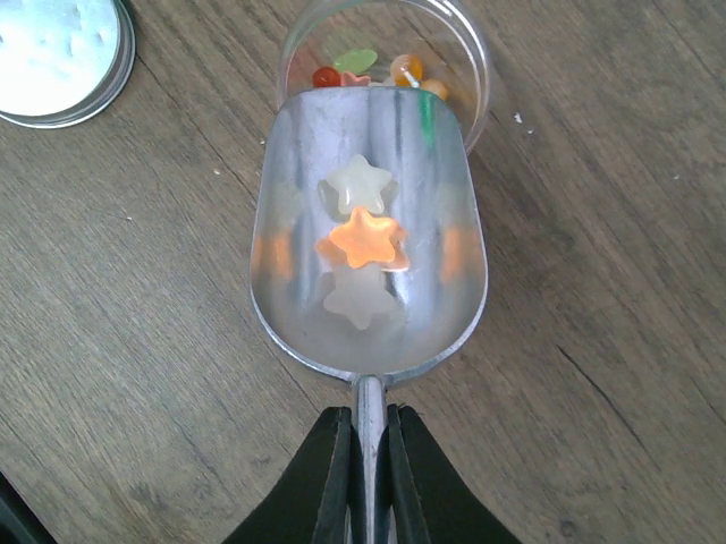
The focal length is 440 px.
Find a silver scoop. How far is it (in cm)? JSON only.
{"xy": [404, 129], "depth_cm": 13.6}
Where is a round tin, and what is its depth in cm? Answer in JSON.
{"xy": [66, 50], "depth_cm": 21.4}
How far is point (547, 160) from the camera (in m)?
0.230
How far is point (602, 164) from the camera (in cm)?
23.1
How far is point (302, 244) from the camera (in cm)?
11.5
